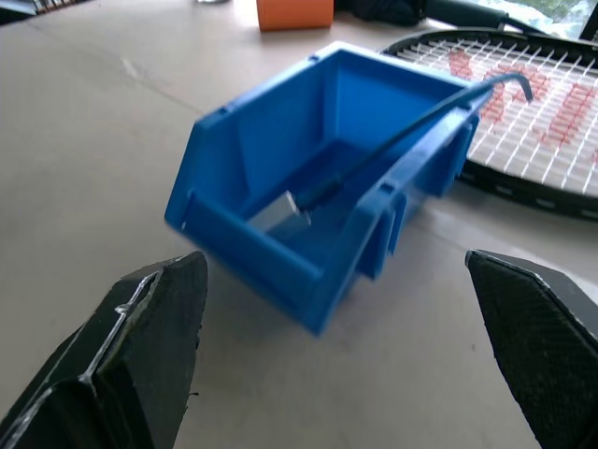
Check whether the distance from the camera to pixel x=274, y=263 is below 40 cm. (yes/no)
yes
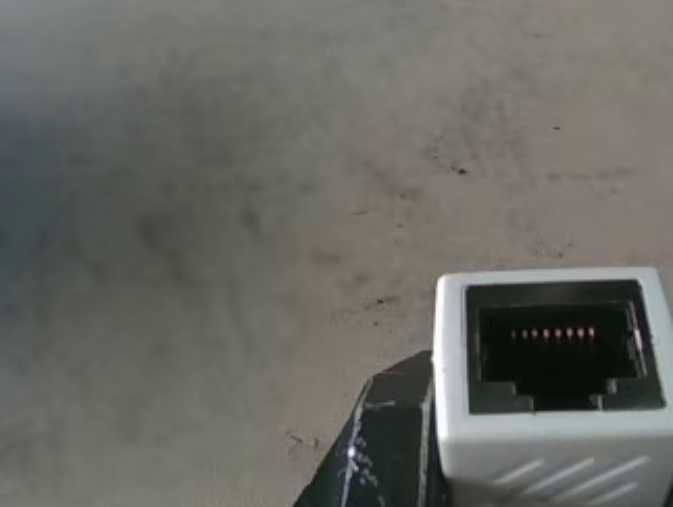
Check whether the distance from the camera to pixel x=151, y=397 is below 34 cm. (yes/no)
yes
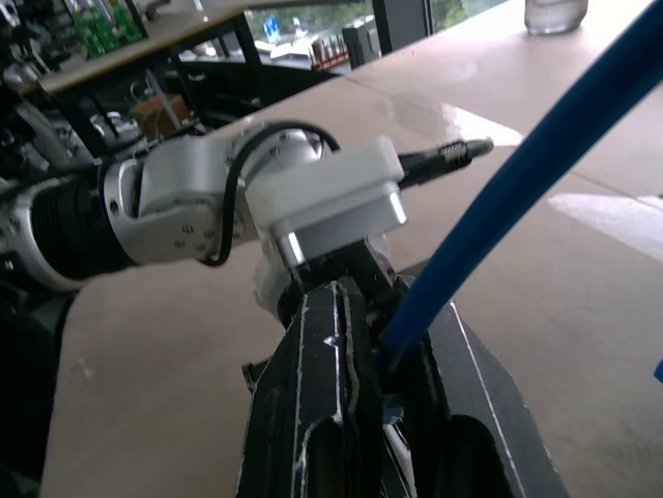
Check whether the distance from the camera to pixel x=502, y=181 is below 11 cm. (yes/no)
yes
